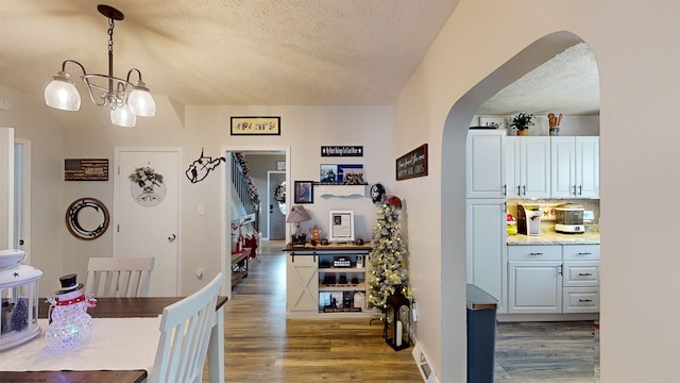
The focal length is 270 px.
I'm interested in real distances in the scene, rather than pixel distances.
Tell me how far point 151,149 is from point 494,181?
13.8 ft

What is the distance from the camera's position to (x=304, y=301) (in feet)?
10.5

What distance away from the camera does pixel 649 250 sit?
25.2 inches

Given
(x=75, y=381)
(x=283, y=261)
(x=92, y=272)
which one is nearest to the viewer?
(x=75, y=381)

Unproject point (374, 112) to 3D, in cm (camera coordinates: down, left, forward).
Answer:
(-103, -45, 353)

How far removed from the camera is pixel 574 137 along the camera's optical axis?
3211mm

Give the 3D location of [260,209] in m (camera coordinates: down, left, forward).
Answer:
(0.52, 2.34, 8.02)

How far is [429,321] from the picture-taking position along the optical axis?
214 centimetres

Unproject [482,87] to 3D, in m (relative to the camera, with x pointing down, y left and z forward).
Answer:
(-0.56, -0.77, 1.47)

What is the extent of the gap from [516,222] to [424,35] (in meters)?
2.62

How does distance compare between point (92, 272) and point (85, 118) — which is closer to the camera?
point (92, 272)

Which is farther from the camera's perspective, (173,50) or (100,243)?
(100,243)

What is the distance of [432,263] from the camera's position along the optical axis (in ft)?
6.71

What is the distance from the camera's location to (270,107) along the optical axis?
3.52m

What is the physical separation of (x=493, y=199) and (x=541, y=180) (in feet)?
2.75

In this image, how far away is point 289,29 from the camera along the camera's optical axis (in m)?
1.85

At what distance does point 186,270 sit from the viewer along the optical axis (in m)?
3.53

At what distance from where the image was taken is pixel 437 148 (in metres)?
1.95

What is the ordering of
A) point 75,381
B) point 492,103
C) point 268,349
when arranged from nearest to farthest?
1. point 75,381
2. point 268,349
3. point 492,103

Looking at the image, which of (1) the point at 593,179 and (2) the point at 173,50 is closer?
(2) the point at 173,50

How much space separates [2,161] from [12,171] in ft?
0.35

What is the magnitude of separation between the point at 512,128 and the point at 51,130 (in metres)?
5.81

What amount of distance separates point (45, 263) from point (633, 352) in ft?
16.9
